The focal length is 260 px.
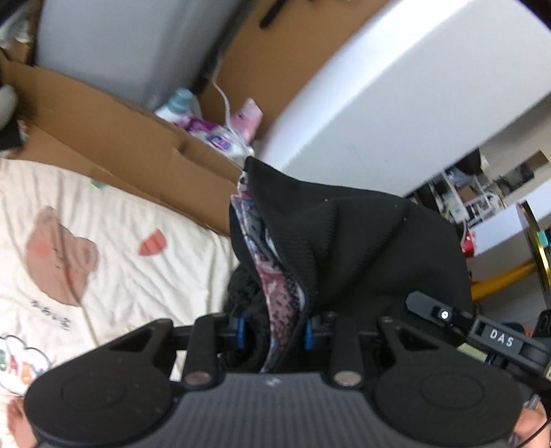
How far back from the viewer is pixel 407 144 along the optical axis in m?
0.371

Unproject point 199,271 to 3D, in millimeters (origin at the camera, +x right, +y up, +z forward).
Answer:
(-169, -64, 534)

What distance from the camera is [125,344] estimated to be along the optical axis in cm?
7.1

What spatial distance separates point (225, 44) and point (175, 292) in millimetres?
665

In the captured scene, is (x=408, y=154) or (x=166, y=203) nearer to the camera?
(x=408, y=154)

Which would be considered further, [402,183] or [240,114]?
[240,114]

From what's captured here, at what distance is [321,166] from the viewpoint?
17.53 inches

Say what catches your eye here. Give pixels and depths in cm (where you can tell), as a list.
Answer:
- cream bear-print bedsheet (114, 234): 46.1 cm
- black knit garment (348, 241)

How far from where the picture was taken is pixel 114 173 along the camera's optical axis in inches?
20.48

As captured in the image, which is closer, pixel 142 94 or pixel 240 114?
pixel 142 94

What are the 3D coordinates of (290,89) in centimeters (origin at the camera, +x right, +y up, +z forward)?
(4.4, 42.9, 60.7)

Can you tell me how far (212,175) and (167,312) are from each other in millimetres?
289

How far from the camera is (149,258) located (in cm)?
49.0

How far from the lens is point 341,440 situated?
1.38 inches

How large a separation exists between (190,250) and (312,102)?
0.430 metres

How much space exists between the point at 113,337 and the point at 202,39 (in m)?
0.666

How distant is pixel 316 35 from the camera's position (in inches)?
18.15

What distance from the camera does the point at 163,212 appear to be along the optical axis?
544mm
